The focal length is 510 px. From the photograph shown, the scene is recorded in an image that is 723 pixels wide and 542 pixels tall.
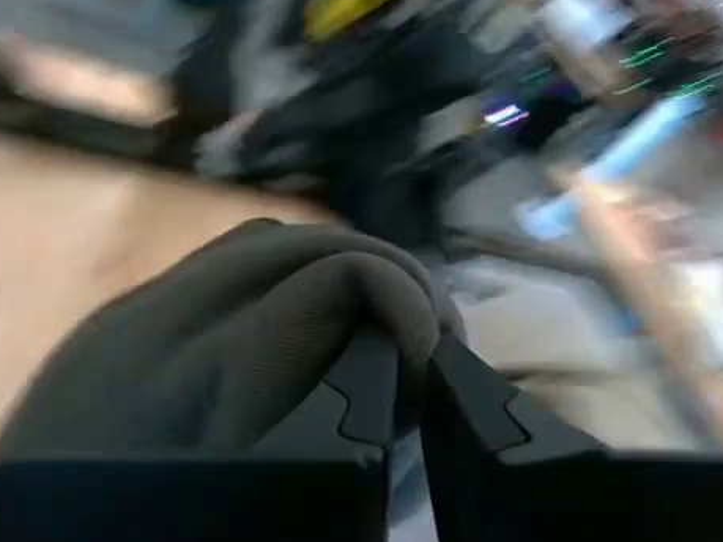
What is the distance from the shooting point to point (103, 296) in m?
0.504

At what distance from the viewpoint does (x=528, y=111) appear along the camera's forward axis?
10.366 feet

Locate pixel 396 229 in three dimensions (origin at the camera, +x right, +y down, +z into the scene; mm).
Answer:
(20, -25, 302)

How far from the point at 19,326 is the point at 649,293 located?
3.858 feet

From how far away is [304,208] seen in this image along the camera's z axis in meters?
0.753

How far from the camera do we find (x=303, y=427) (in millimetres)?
62

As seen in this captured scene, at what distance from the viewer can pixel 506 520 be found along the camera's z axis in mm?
56

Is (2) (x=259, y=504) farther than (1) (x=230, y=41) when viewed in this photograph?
No

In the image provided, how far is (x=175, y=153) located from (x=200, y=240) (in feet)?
0.414

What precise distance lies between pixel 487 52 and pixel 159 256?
427 mm

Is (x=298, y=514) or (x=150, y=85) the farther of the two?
(x=150, y=85)

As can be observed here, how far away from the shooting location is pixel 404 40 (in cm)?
27.6

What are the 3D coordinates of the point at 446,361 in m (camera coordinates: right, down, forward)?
(0.014, 0.015, 0.083)

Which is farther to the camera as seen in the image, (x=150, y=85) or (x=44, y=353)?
(x=150, y=85)

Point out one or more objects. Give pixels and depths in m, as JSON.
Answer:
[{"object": "olive garment", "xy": [325, 304], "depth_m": 0.096}]

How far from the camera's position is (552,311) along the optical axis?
56.1 cm

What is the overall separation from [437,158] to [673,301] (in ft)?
3.436

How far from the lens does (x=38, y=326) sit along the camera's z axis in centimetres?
45.5
